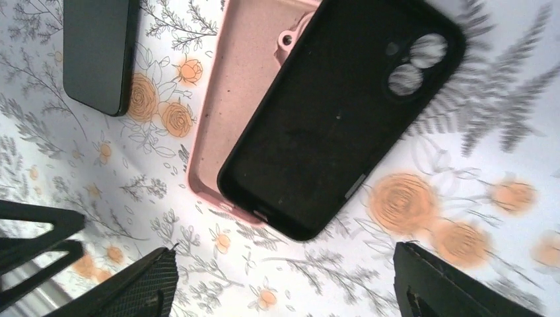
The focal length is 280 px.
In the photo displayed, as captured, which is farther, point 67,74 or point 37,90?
point 37,90

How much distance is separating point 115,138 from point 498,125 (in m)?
0.28

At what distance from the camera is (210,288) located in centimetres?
24.8

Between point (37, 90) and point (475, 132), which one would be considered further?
point (37, 90)

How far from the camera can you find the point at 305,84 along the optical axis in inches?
6.59

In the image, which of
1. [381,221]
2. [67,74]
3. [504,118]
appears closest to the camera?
[504,118]

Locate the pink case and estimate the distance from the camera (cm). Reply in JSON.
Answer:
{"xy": [238, 86], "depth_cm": 19.4}

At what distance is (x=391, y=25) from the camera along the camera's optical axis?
0.15m

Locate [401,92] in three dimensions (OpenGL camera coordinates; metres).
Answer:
(0.069, 0.039, -0.162)

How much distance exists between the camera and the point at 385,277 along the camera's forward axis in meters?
0.19

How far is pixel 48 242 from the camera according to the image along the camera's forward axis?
0.619 feet

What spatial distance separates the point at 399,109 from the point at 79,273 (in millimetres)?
362

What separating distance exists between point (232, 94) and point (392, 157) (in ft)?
0.37

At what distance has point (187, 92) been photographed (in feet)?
0.70

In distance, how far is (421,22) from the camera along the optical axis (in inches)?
5.83

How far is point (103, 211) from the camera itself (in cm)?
27.6

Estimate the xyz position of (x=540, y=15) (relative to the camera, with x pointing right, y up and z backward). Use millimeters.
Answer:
(125, 70, -136)

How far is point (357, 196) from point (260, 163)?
0.07m
